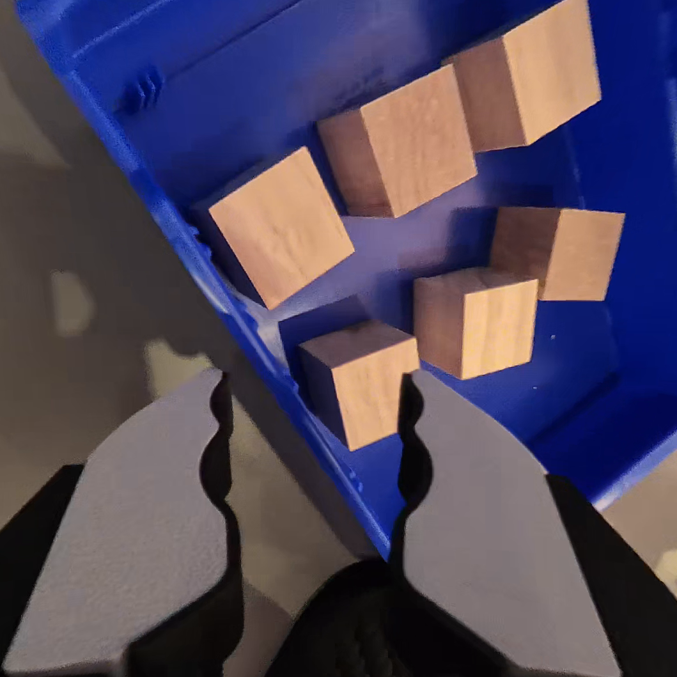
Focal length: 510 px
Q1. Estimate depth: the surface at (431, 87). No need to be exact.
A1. Roughly 19 centimetres

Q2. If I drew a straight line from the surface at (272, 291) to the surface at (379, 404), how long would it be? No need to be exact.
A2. Roughly 7 centimetres

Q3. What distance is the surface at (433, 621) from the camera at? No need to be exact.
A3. Roughly 6 centimetres

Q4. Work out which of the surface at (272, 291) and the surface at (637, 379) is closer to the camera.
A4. The surface at (272, 291)

